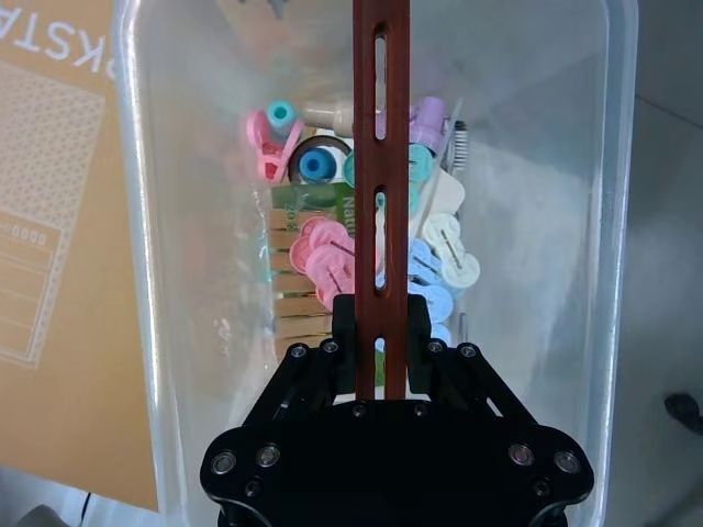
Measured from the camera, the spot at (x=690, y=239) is 41 inches away.
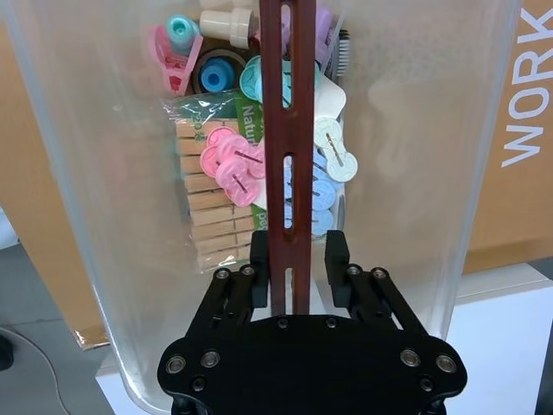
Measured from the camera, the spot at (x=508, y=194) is 14 inches away.
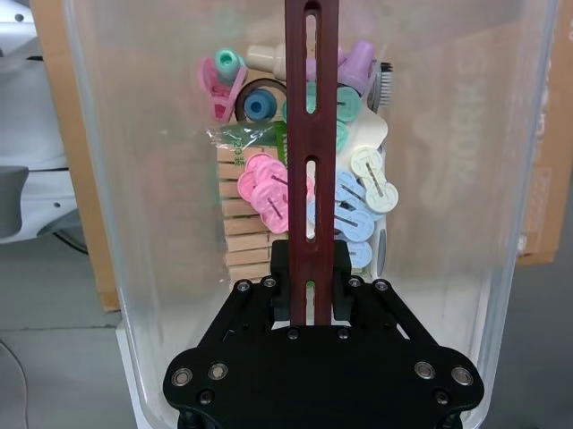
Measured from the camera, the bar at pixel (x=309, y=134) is 6 inches away.
